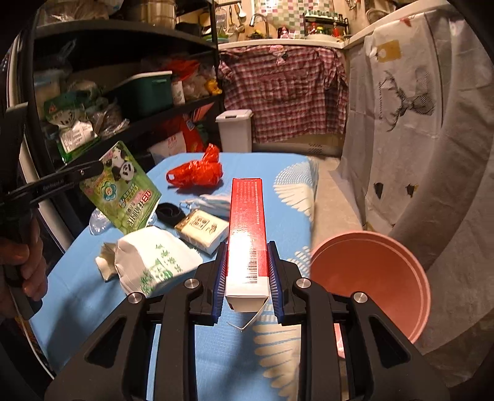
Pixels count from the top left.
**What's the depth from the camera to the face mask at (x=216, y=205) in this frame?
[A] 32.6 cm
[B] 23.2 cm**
A

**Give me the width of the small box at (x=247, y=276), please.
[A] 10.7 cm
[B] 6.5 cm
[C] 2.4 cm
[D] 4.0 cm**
C

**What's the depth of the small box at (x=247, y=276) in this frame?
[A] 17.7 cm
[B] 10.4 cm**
B

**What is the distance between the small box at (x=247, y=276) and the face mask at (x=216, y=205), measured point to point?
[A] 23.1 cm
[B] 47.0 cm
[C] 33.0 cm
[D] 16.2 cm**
A

